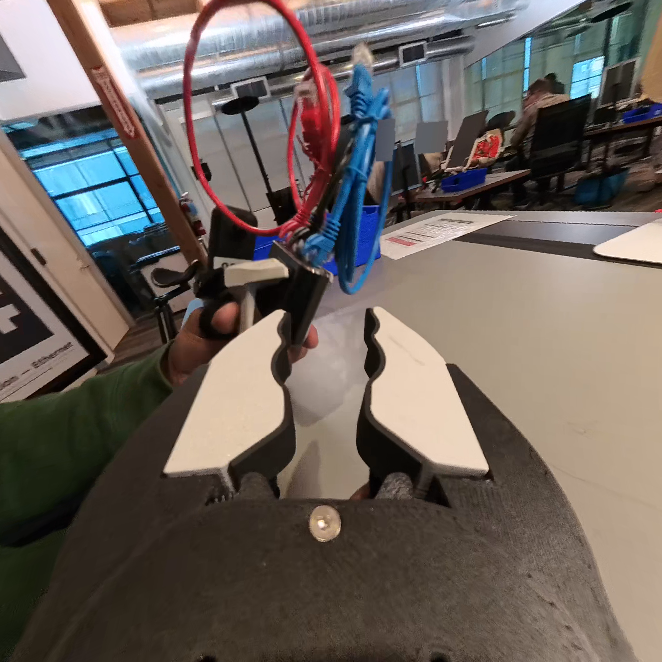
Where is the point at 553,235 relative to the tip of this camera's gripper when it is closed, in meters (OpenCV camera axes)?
(0.361, -0.146, 0.304)

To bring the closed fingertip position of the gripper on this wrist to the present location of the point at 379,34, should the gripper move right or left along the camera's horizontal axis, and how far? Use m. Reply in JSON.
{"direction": "right", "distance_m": 0.776}

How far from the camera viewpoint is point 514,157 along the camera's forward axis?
319.3cm

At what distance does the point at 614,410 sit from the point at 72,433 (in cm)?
45.3

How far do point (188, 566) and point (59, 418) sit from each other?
0.345 metres

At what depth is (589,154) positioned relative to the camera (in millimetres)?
3127

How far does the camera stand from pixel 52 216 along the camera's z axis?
10.333 ft

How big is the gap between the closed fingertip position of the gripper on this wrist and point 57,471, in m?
0.332

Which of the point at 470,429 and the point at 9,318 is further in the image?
the point at 9,318

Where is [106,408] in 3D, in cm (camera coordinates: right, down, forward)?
(-21.9, 7.6, 27.2)

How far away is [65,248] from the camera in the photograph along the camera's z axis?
314.0 cm

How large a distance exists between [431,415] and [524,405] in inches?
6.84

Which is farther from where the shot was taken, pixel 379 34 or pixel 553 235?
pixel 379 34

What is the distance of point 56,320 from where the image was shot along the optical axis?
1.748 ft

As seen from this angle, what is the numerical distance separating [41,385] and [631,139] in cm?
701.2

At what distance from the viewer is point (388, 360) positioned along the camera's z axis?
9.5 cm

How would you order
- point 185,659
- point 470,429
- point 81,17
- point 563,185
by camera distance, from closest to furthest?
point 185,659, point 470,429, point 81,17, point 563,185

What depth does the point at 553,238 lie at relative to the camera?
17.40 inches

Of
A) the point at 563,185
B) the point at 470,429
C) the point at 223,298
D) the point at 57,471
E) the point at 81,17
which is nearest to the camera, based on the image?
the point at 470,429

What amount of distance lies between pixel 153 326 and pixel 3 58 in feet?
9.396

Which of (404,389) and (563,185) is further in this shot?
(563,185)

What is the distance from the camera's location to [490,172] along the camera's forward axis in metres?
3.351

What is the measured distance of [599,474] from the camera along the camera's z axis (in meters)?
0.154

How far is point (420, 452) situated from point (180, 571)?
51 millimetres

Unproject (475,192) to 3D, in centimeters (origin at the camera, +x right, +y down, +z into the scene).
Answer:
(109.1, -105.0, 210.1)

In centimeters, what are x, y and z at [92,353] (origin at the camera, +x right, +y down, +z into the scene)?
(-50.1, 4.7, 58.4)

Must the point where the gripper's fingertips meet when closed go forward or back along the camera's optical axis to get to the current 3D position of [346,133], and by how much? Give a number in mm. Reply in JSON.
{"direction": "forward", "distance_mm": 21}
